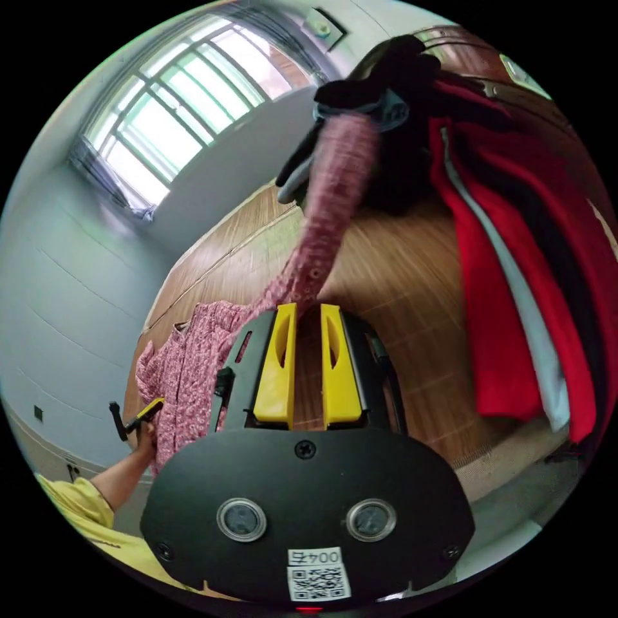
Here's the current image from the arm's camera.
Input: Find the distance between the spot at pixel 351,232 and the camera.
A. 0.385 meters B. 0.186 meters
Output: A. 0.385 meters
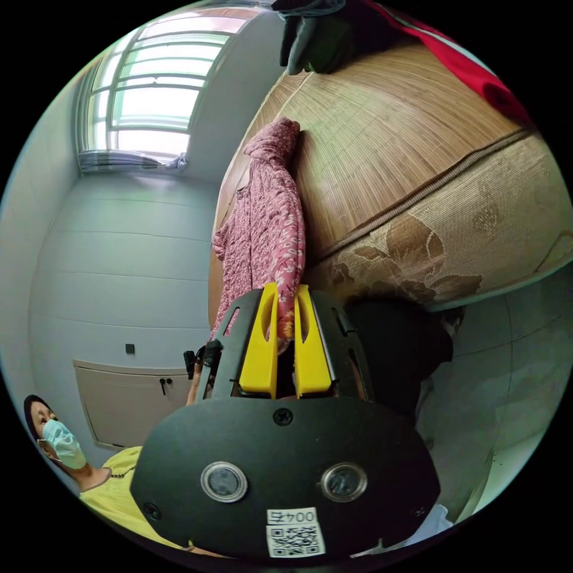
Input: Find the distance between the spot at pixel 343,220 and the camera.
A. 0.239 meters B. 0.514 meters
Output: A. 0.239 meters
